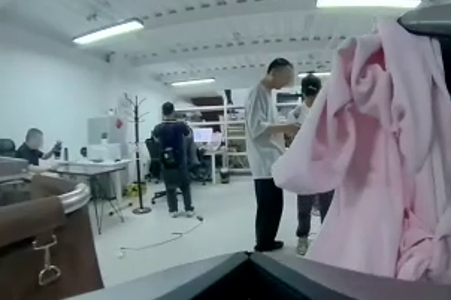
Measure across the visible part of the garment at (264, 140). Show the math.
Real size ≈ 75.0 cm
Edges: (259, 82), (268, 177)
Size in pixels = √((268 - 259)² + (177 - 82)²) = 95 px
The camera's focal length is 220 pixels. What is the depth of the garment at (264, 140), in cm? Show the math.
Depth = focal length × real size / size in pixels = 220 × 75.0 / 95 = 173.7 cm
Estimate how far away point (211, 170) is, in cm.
503.0
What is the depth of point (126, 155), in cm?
341.4
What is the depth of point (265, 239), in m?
1.80
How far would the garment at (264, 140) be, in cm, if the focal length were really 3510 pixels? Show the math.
Depth = focal length × real size / size in pixels = 3510 × 75.0 / 95 = 2771.1 cm
